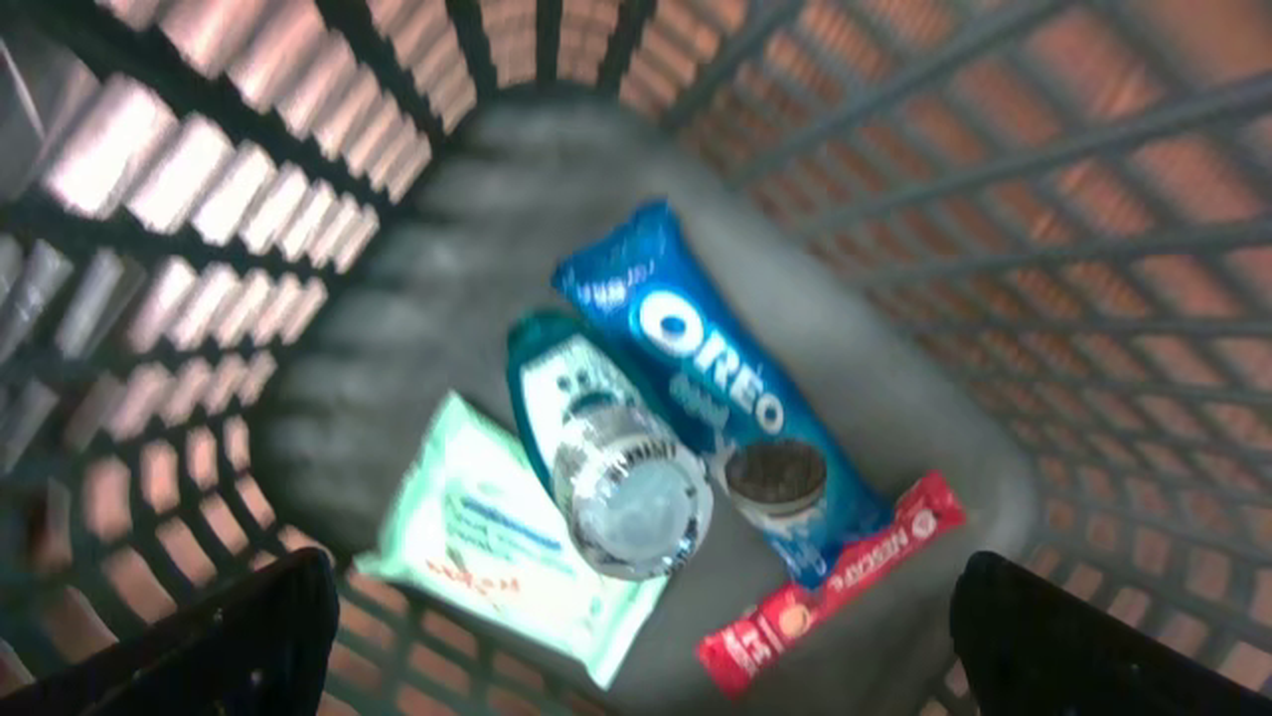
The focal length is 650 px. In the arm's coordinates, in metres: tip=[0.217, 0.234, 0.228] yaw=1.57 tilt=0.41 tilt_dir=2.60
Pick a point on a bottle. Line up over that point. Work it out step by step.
Bottle: at (621, 474)
Where the gripper would land: (595, 504)
Gap right in the image ~ 0.005 m
Gap up in the image ~ 0.006 m
Image right, in the arm's axes = (cos(yaw), sin(yaw)) = (cos(1.57), sin(1.57)) = (0.001, 1.000)
Image up, in the arm's axes = (-sin(yaw), cos(yaw)) = (-1.000, 0.001)
Move = gap right * image right + gap up * image up = 0.005 * (0.001, 1.000) + 0.006 * (-1.000, 0.001) = (-0.006, 0.005) m
New position = tip + move = (0.217, 0.234) + (-0.006, 0.005) = (0.211, 0.239) m
Distance to move = sqrt((-0.006)**2 + 0.005**2) = 0.008 m
Lined up before the move (within 0.02 m)? 0.008 < 0.02, so yes
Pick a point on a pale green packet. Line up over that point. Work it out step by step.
Pale green packet: at (474, 537)
Where the gripper would land: (595, 504)
Gap right in the image ~ -0.030 m
Gap up in the image ~ -0.061 m
Image right, in the arm's axes = (cos(yaw), sin(yaw)) = (cos(1.57), sin(1.57)) = (0.001, 1.000)
Image up, in the arm's axes = (-sin(yaw), cos(yaw)) = (-1.000, 0.001)
Move = gap right * image right + gap up * image up = -0.030 * (0.001, 1.000) + (-0.061) * (-1.000, 0.001) = (0.061, -0.030) m
New position = tip + move = (0.217, 0.234) + (0.061, -0.030) = (0.278, 0.204) m
Distance to move = sqrt(0.061**2 + (-0.030)**2) = 0.068 m
Lined up before the move (within 0.02 m)? 0.068 >= 0.02, so no
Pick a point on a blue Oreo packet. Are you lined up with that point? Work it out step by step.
Blue Oreo packet: at (633, 281)
Where the gripper would land: (595, 504)
Gap right in the image ~ 0.038 m
Gap up in the image ~ 0.047 m
Image right, in the arm's axes = (cos(yaw), sin(yaw)) = (cos(1.57), sin(1.57)) = (0.001, 1.000)
Image up, in the arm's axes = (-sin(yaw), cos(yaw)) = (-1.000, 0.001)
Move = gap right * image right + gap up * image up = 0.038 * (0.001, 1.000) + 0.047 * (-1.000, 0.001) = (-0.047, 0.038) m
New position = tip + move = (0.217, 0.234) + (-0.047, 0.038) = (0.170, 0.272) m
Distance to move = sqrt((-0.047)**2 + 0.038**2) = 0.060 m
Lined up (within 0.02 m)? 0.060 >= 0.02, so no
